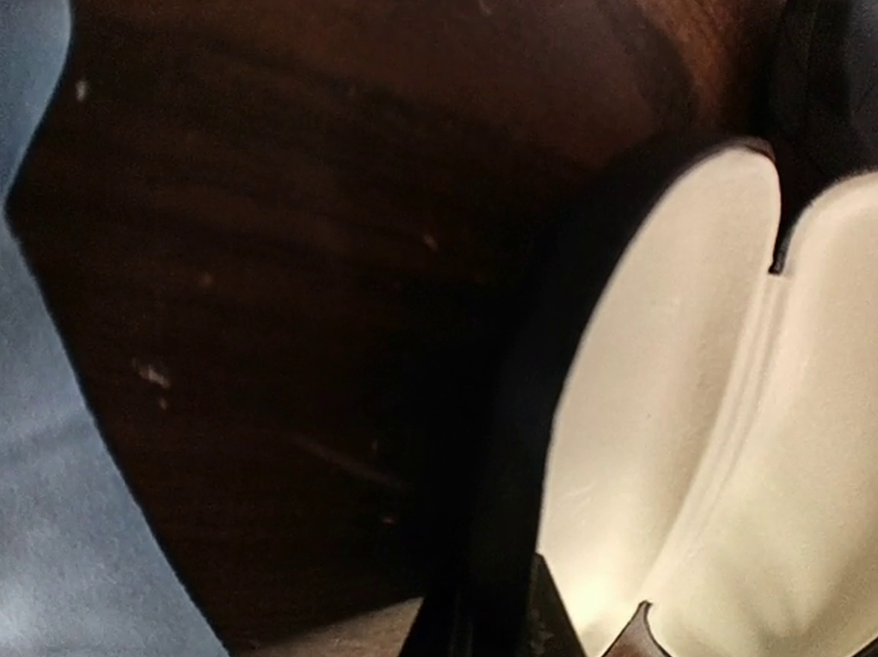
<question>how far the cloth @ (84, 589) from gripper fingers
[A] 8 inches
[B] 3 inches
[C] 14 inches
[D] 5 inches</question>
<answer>[B] 3 inches</answer>
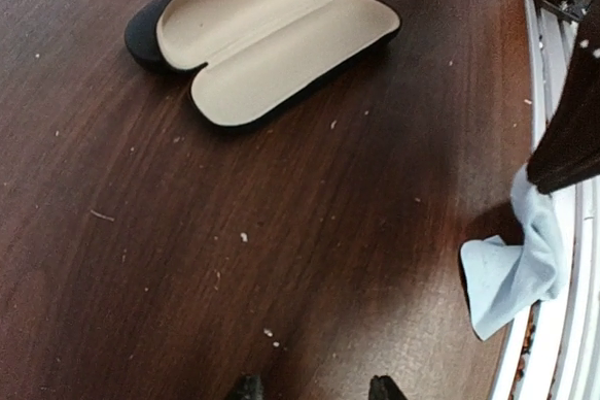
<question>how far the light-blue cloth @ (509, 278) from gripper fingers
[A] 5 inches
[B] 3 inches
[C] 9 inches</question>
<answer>[A] 5 inches</answer>
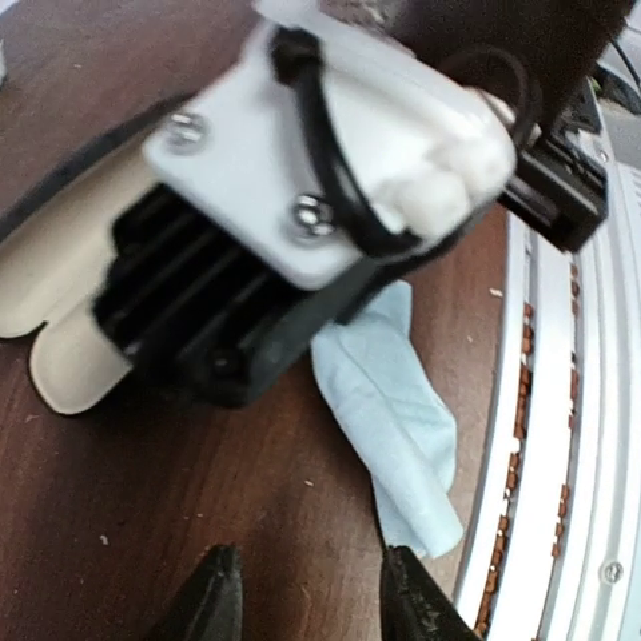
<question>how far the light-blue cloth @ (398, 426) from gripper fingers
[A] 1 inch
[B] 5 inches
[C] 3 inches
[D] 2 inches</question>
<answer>[C] 3 inches</answer>
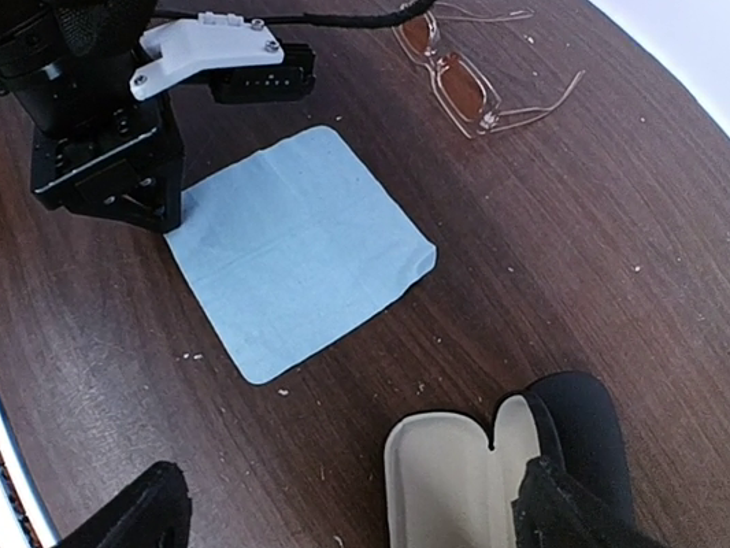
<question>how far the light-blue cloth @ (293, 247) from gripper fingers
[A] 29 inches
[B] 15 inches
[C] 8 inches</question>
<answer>[C] 8 inches</answer>
